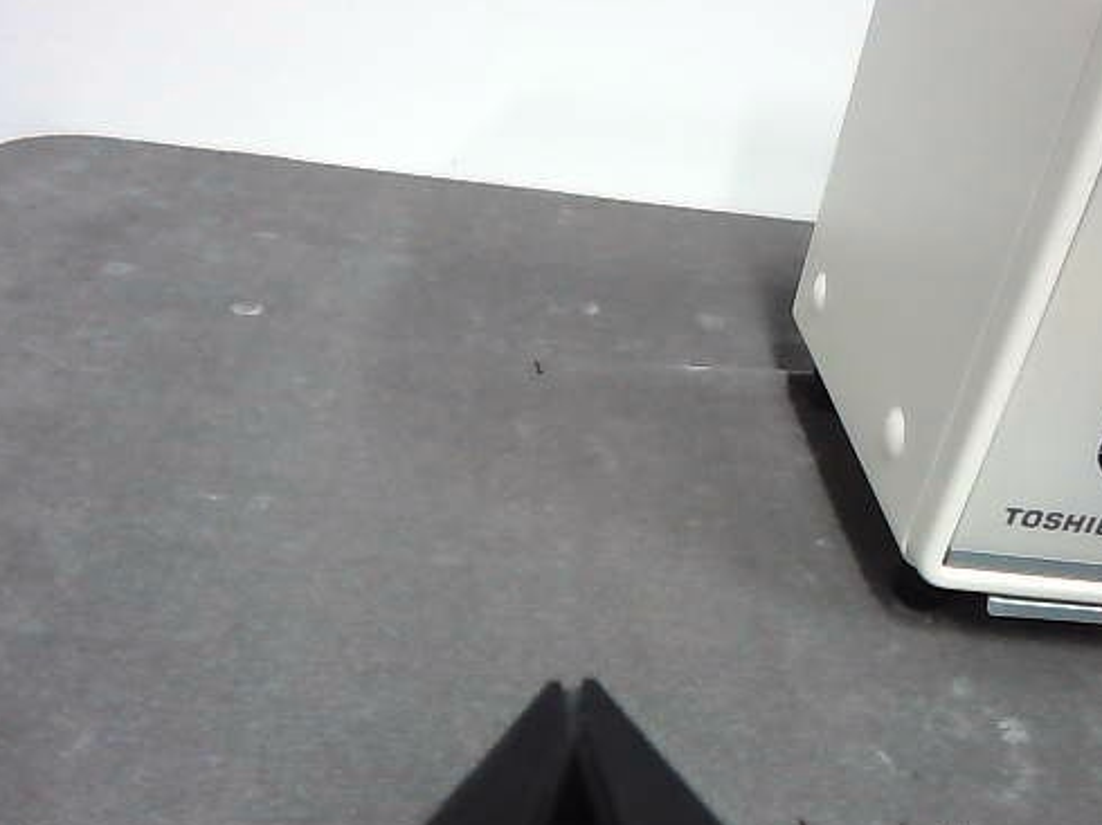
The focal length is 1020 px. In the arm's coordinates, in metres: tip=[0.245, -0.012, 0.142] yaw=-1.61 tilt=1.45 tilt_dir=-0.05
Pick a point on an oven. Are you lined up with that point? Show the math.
Oven: pixel (1053, 304)
Going straight down, the gripper lands: below the picture
Error right in the picture: about 0.127 m
Error up in the picture: about 0.169 m
Picture right, in the arm's axes = (cos(yaw), sin(yaw)) = (cos(-1.61), sin(-1.61)) = (-0.039, -0.999)
Picture up, in the arm's axes = (-sin(yaw), cos(yaw)) = (0.999, -0.039)
Move = error right * picture right + error up * picture up = 0.127 * (-0.039, -0.999) + 0.169 * (0.999, -0.039) = (0.164, -0.133) m
New position = tip + move = (0.245, -0.012) + (0.164, -0.133) = (0.409, -0.145) m
Length of the move = sqrt(0.164^2 + (-0.133)^2) = 0.211 m
Lined up (within 0.02 m)? 0.211 >= 0.02, so no
